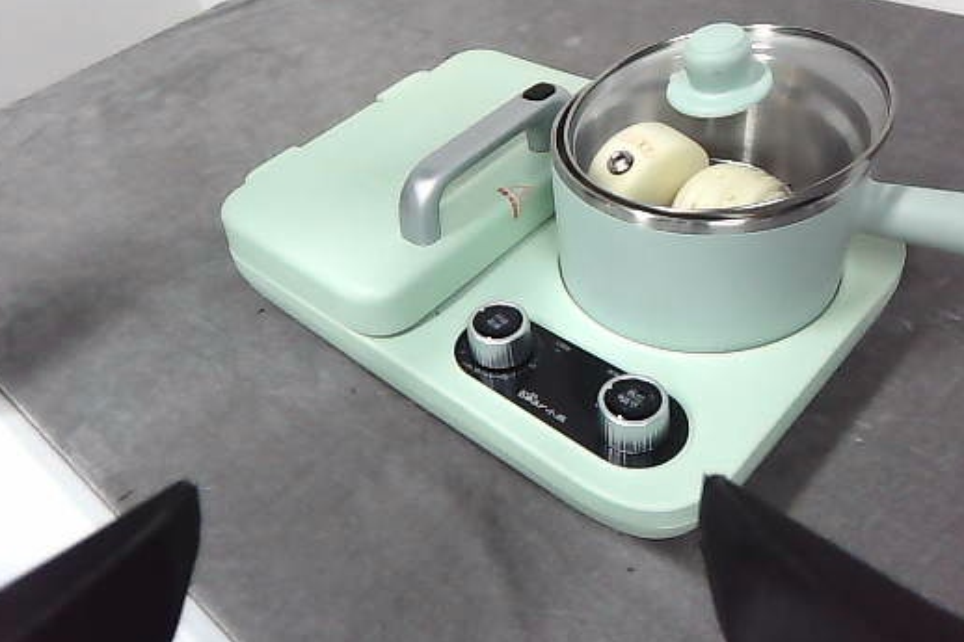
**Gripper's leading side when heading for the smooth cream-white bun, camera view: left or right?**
Right

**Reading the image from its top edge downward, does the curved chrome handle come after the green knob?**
Yes

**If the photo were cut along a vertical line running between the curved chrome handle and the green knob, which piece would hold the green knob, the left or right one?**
Right

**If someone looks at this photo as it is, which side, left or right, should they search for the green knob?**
Right

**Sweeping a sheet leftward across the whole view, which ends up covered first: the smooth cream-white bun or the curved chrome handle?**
The smooth cream-white bun

